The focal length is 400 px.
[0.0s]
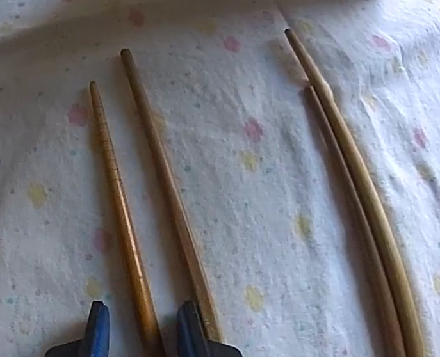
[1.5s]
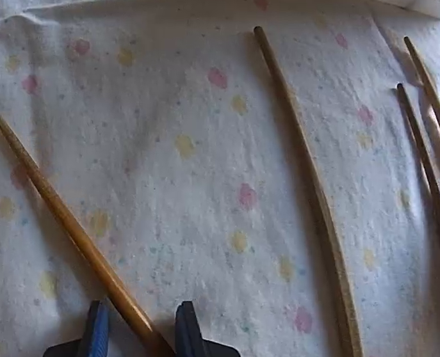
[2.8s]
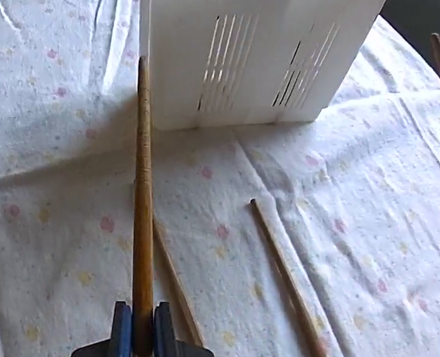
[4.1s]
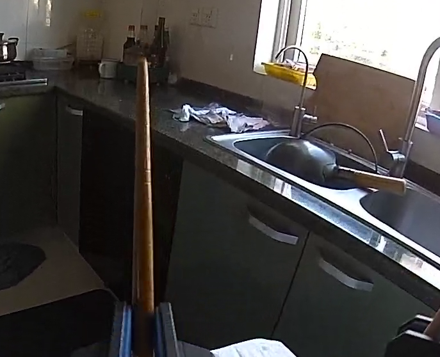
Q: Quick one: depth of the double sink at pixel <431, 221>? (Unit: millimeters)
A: 940
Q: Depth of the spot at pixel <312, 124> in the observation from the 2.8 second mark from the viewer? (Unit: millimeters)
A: 300
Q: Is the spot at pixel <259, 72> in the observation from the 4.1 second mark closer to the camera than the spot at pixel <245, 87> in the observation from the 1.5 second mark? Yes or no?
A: No
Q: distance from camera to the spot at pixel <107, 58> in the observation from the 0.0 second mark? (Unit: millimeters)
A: 154
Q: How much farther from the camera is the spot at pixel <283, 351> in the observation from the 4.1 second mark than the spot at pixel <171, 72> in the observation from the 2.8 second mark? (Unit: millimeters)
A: 270
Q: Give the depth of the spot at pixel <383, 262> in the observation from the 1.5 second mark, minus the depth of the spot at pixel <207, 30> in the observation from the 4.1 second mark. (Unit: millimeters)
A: -1516
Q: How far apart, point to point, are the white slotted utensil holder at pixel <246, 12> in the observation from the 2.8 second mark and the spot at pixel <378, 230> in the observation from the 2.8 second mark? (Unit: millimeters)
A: 167
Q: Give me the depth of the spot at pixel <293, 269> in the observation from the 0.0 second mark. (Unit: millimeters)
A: 137
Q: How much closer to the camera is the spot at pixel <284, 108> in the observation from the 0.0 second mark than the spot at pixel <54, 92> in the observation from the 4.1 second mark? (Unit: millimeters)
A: 1417
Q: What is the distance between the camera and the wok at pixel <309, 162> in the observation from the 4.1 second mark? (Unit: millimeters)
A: 976
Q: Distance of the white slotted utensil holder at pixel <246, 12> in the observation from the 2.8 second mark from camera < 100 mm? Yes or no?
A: No
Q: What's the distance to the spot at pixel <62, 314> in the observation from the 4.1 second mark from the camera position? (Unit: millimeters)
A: 1379
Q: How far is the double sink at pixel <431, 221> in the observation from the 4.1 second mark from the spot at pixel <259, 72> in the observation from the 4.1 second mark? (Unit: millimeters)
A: 873
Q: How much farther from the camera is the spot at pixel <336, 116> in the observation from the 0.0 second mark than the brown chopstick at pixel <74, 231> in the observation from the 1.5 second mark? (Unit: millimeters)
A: 30
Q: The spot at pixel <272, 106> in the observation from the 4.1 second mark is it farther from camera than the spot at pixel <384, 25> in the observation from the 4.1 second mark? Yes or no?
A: Yes
